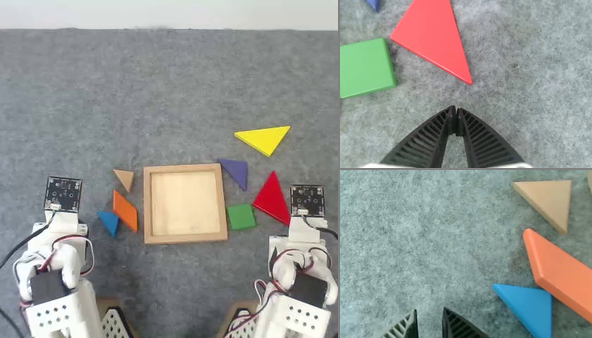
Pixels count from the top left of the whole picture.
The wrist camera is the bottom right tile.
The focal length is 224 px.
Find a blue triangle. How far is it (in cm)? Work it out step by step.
Position in the image: (531, 308)
Edges: (519, 319), (549, 293)
Span in pixels = √((549 − 519)² + (319 − 293)²) = 40 px
Physical span ≈ 2.1 cm
Distance = focal length × physical span / span in pixels = 224 × 2.1 / 40 = 11.8 cm
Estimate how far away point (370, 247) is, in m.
0.14
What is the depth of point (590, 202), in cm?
13.1
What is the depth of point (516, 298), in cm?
12.1
